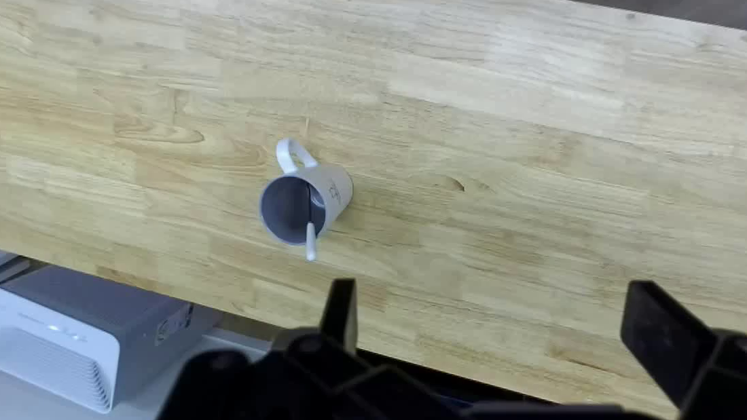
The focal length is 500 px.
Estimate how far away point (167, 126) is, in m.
0.707
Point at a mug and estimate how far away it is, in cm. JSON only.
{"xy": [293, 205], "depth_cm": 64.7}
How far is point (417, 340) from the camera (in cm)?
73.4
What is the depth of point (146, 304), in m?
1.223
